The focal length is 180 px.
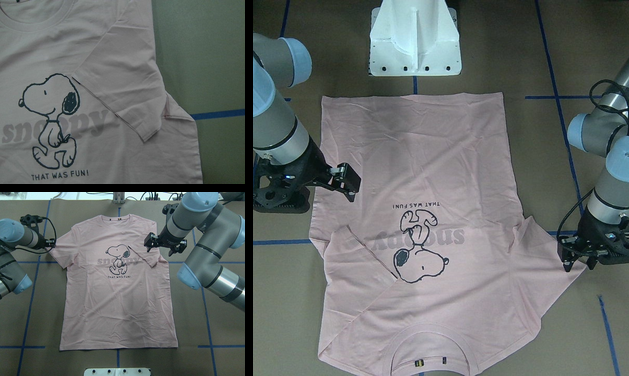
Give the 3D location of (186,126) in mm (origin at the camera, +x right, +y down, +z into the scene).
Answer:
(101, 55, 281)

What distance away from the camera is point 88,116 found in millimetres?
312

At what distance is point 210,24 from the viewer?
285 mm

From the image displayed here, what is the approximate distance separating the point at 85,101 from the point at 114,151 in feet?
0.331

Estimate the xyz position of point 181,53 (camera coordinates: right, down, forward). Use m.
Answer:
(0.096, -0.062, 0.291)

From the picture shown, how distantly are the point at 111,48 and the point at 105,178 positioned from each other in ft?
0.733

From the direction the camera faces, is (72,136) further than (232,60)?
Yes

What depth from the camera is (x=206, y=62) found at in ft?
0.931

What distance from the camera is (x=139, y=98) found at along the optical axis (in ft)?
0.971

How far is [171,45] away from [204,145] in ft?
0.553

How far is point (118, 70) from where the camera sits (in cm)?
30.6

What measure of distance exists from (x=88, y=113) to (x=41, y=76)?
0.373ft

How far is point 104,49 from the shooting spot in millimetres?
313

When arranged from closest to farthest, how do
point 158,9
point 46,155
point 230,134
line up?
1. point 230,134
2. point 158,9
3. point 46,155

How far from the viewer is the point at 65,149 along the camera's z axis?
1.036 ft

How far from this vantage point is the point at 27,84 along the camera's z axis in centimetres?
33.5

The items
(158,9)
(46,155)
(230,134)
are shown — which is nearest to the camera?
(230,134)

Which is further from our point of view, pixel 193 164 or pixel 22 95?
pixel 22 95

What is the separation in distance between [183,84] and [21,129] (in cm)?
30.5

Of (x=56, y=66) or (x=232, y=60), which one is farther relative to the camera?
(x=56, y=66)

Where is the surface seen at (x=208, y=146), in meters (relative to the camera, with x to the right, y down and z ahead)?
(0.134, 0.086, 0.278)

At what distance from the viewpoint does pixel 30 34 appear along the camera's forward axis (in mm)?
338

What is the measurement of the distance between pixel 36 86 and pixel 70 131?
0.108 metres
